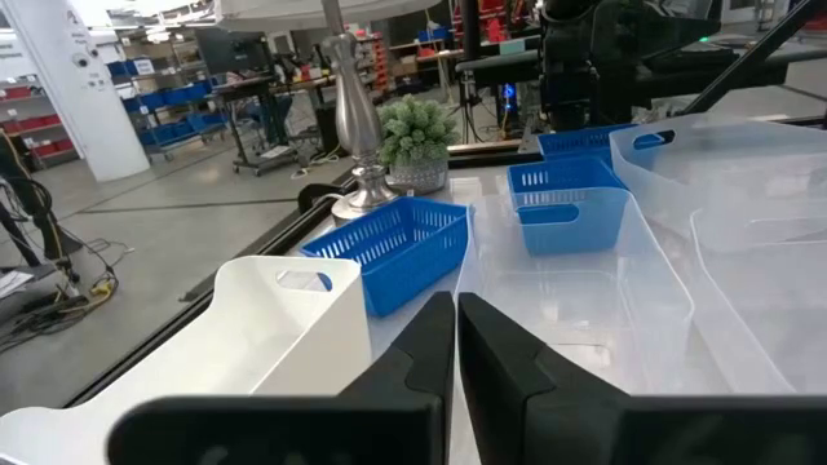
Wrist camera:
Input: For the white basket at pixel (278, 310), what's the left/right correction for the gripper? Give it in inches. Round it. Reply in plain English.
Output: To line the gripper up with the white basket at pixel (278, 310), it needs to move 6 in left.
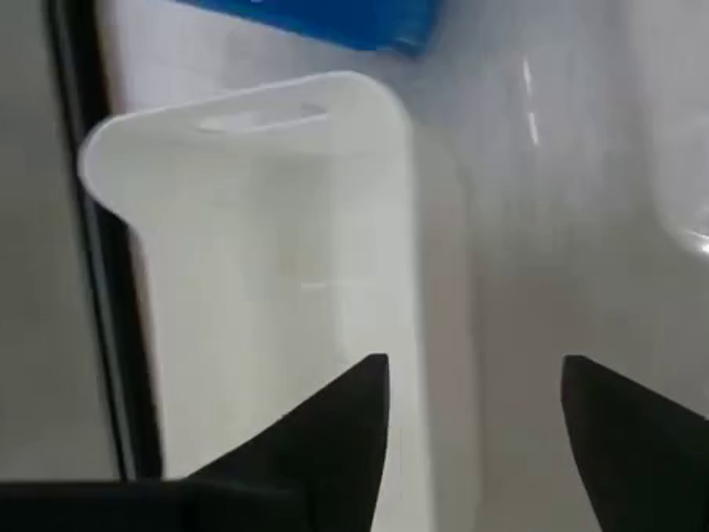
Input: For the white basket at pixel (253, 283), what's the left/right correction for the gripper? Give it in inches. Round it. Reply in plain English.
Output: To line the gripper up with the white basket at pixel (253, 283), it needs to move 4 in left.
